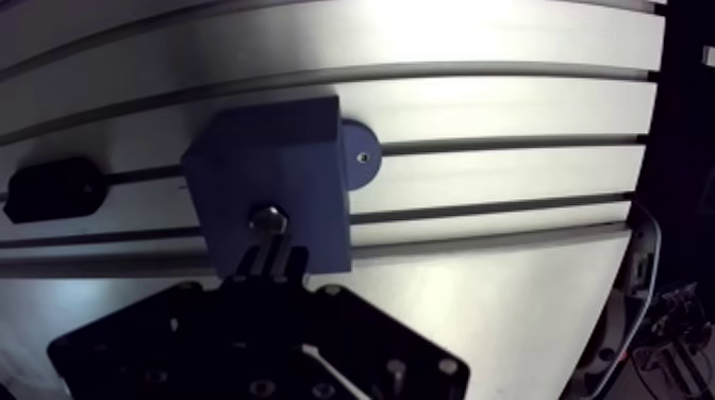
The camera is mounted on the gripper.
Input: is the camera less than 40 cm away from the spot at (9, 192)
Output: yes
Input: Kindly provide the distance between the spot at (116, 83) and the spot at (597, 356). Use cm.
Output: 49.3
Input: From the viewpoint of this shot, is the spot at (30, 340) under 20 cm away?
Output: no
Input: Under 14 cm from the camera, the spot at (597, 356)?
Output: no
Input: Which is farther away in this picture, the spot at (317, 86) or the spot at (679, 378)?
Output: spot at (679, 378)
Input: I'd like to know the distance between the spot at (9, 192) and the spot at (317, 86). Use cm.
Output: 26.6
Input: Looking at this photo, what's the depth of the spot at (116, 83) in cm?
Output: 22.0
